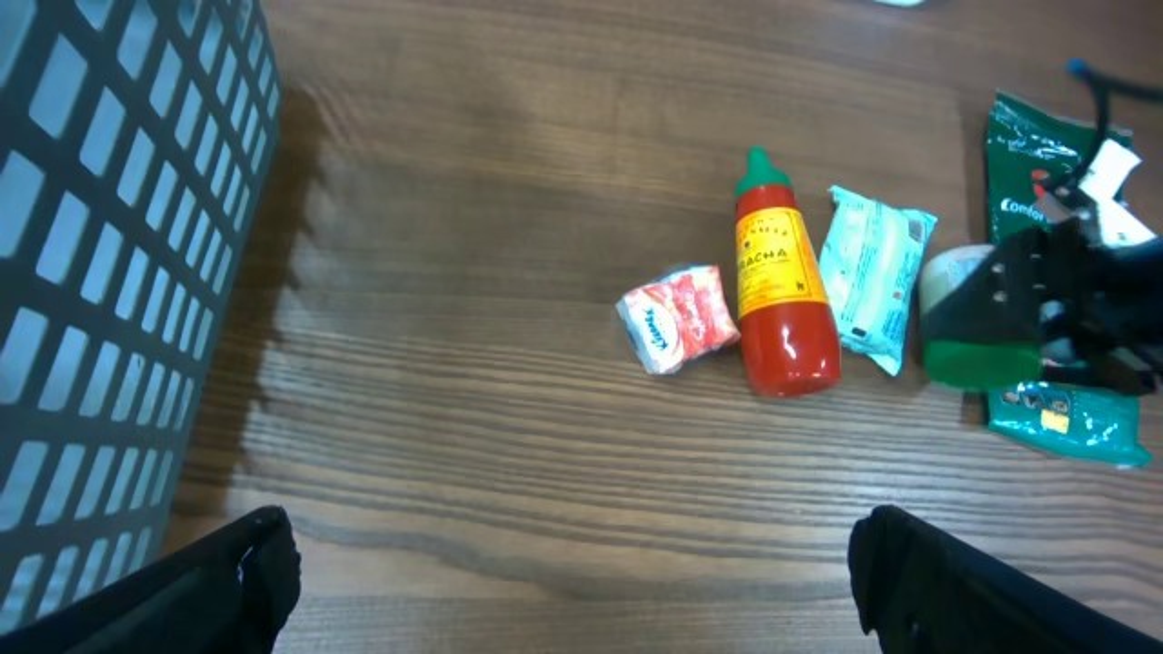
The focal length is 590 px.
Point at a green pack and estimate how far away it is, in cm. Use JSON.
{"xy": [1073, 420], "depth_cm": 43.4}
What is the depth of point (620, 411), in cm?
39.0
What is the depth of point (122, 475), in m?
0.257
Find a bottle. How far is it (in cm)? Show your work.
Location: (785, 311)
Edges: (739, 279), (817, 263)
Size in pixels = sqrt((817 - 739)^2 + (279 - 263)^2) = 80 px
Physical size ≈ 5.1 cm
Distance from the camera = focal length * physical size / size in pixels = 590 * 5.1 / 80 = 37.6 cm
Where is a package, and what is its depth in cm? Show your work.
Location: (878, 235)
Edges: (849, 347), (883, 206)
Size in pixels = sqrt((883 - 849)^2 + (347 - 206)^2) = 145 px
Physical size ≈ 11.0 cm
Distance from the camera = focal length * physical size / size in pixels = 590 * 11.0 / 145 = 44.8 cm
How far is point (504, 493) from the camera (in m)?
0.364
